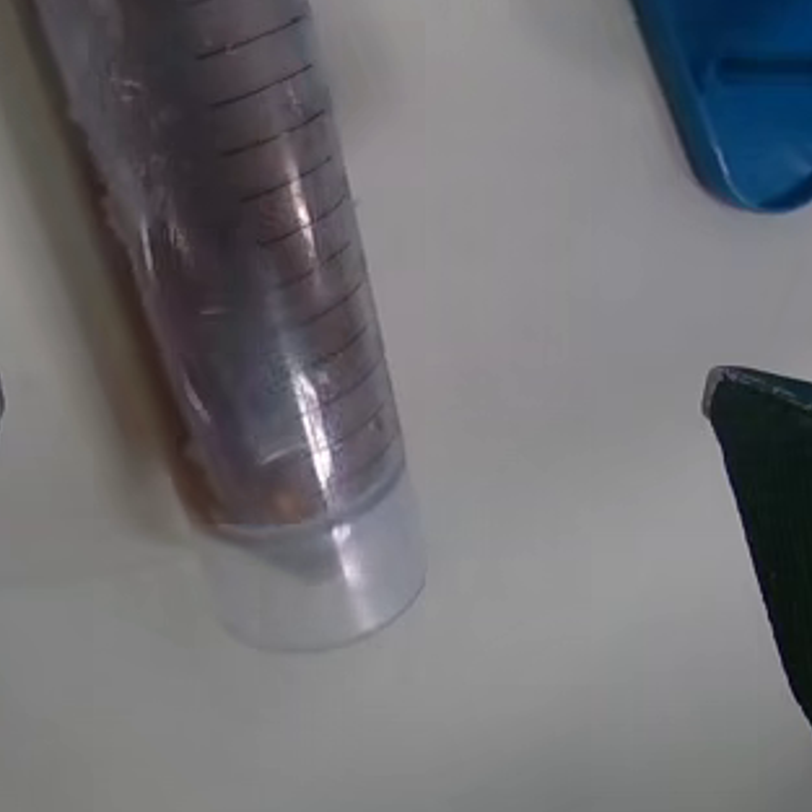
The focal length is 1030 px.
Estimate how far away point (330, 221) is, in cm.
11.1
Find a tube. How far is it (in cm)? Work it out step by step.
Location: (206, 159)
Endpoints: (86, 180), (329, 99)
Size in pixels = sqrt((329 - 86)^2 + (180 - 99)^2) = 256 px
True size ≈ 2.7 cm
Depth = focal length * true size / size in pixels = 1030 * 2.7 / 256 = 10.9 cm
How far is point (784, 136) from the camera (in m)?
0.145
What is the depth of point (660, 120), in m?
0.143
